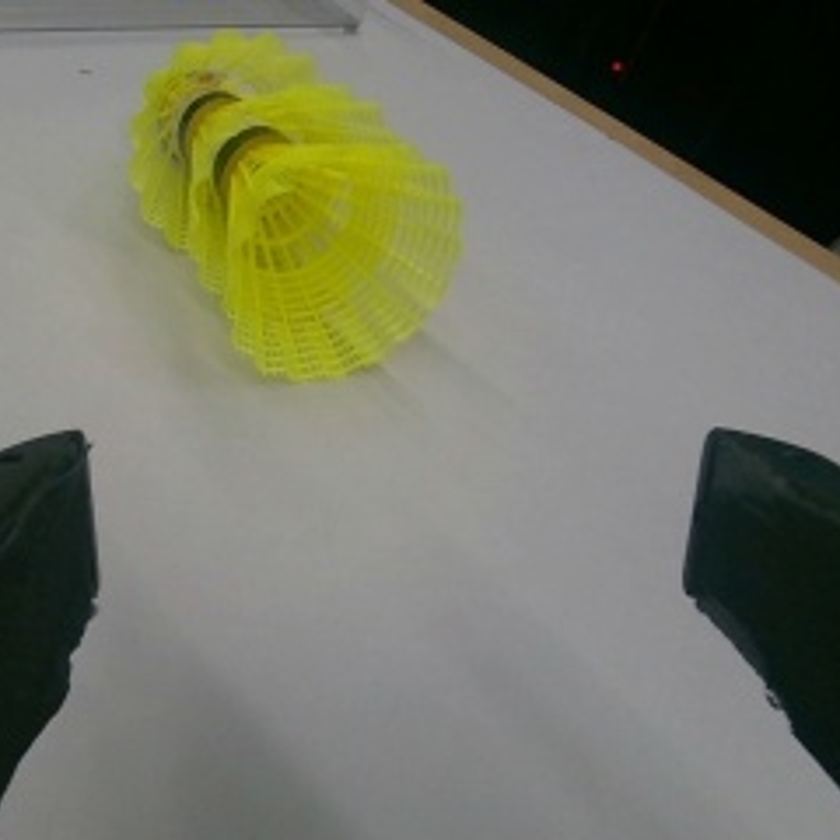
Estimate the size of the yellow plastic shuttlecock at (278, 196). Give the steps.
True size ≈ 10.8 cm
Opposite edges: (158, 76), (413, 331)
Size in the image = sqrt((413 - 158)^2 + (331 - 76)^2) = 361 px
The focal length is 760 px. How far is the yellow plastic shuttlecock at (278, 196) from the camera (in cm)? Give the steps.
Depth = focal length * true size / size in the image = 760 * 10.8 / 361 = 22.7 cm
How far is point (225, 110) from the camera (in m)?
0.211
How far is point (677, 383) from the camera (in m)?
0.254
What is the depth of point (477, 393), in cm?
22.1
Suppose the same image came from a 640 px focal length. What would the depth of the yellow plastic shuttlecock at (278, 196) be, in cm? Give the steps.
Depth = focal length * true size / size in the image = 640 * 10.8 / 361 = 19.1 cm
